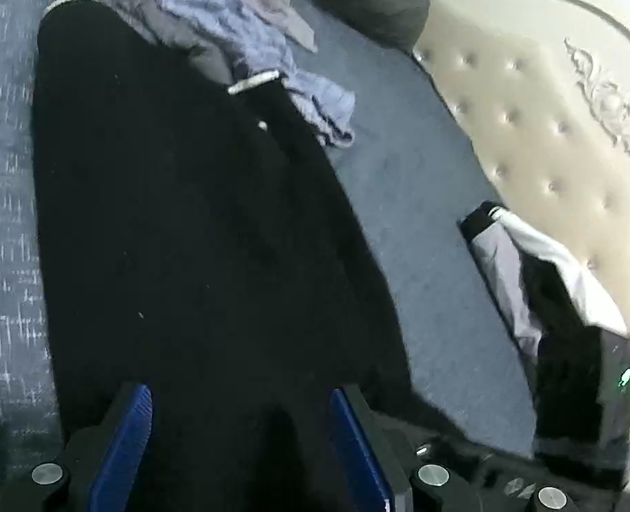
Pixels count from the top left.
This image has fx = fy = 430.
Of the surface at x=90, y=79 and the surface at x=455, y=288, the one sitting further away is the surface at x=455, y=288.
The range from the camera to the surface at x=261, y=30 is 17.2 in.
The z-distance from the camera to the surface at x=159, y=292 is 7.2 in.
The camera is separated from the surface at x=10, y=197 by 6.6 in.
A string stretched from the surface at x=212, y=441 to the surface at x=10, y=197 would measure 6.0 in.
